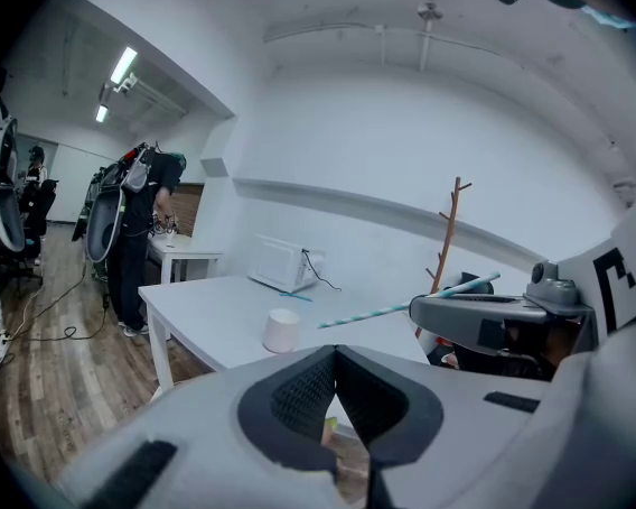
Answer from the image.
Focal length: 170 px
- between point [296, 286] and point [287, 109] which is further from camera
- point [287, 109]
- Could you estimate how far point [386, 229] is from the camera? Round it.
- 4 feet
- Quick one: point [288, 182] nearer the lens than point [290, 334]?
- no
